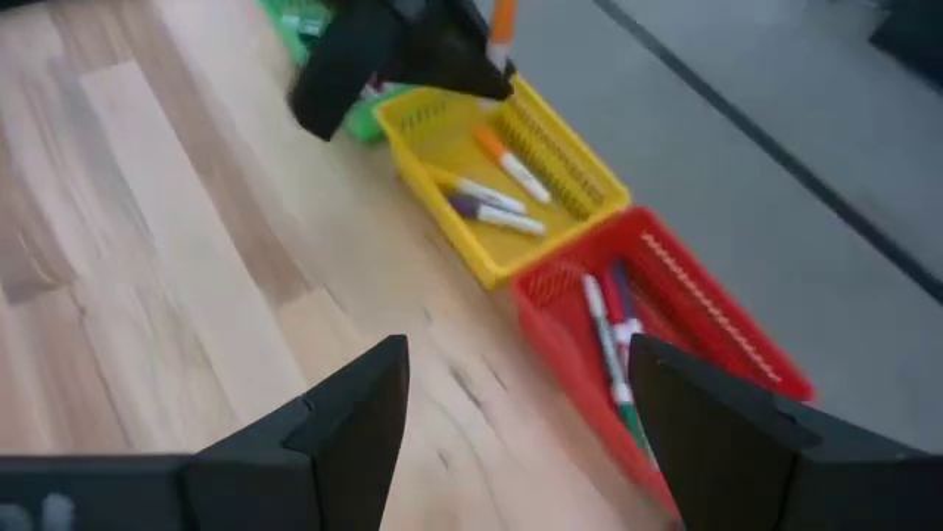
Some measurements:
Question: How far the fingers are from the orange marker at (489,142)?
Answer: About 302 millimetres.

